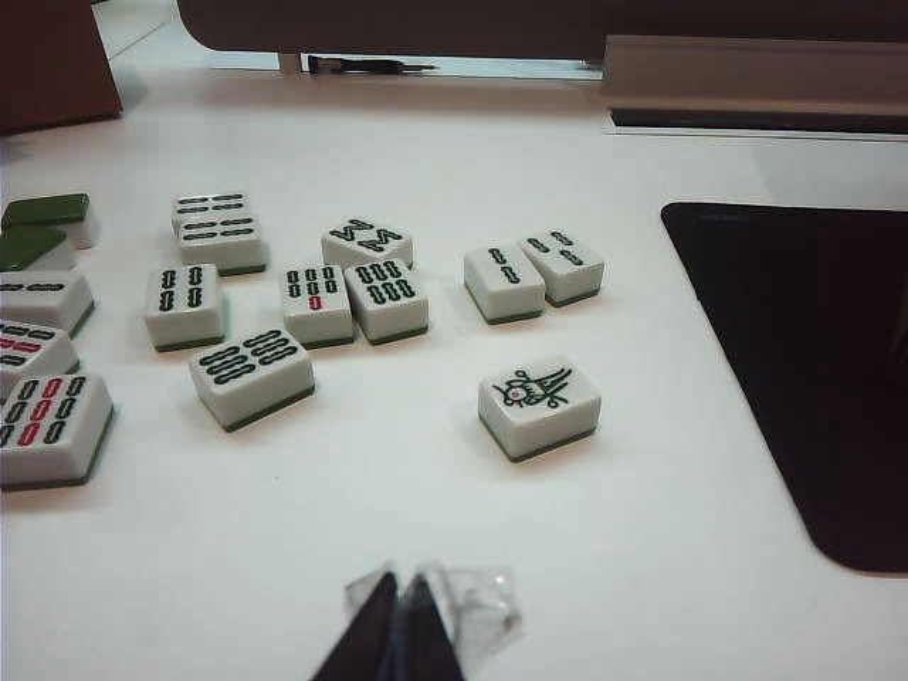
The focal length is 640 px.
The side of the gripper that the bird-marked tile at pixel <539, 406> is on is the right.
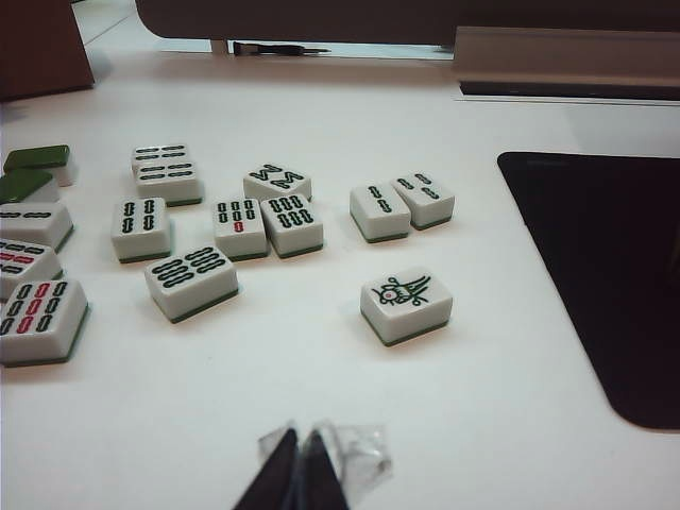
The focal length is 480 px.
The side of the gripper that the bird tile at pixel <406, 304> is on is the right.
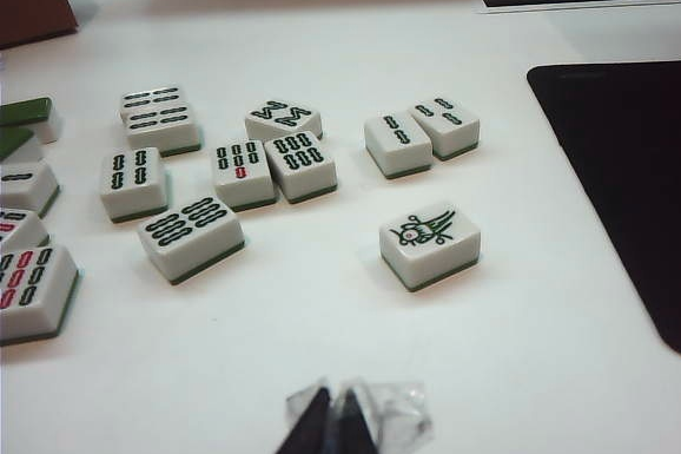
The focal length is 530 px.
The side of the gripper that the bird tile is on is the right.
